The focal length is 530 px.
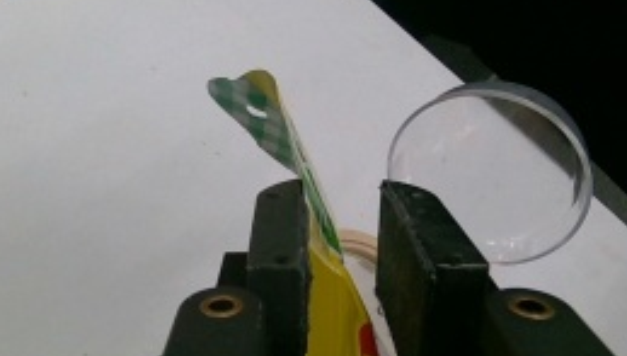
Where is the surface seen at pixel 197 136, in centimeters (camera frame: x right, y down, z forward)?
(-7.8, -2.7, 35.2)

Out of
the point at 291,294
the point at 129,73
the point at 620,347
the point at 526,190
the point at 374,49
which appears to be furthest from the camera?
the point at 374,49

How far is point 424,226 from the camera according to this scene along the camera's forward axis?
8.9 cm

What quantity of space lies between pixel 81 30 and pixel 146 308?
20.2 centimetres

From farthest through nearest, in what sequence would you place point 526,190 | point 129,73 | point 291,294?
point 129,73, point 526,190, point 291,294

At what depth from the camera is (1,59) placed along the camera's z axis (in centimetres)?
32.8

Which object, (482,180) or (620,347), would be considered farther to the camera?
(620,347)

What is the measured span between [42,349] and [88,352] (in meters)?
0.022

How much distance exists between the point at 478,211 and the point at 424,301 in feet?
0.531

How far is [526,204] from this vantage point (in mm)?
219

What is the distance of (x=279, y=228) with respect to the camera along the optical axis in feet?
0.295

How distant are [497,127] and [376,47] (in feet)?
0.887

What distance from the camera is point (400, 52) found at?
472 millimetres

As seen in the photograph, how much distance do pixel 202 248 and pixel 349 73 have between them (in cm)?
20.1

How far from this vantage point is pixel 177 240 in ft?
1.012

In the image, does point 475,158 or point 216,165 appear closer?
point 475,158

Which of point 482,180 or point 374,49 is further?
point 374,49

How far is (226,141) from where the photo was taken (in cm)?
35.8

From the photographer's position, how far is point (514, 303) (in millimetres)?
75

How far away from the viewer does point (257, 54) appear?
16.10 inches

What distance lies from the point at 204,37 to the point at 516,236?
0.275 metres

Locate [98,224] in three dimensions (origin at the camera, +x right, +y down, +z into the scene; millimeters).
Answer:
(-124, 26, 296)

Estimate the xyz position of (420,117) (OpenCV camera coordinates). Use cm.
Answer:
(4.2, -2.4, 21.2)
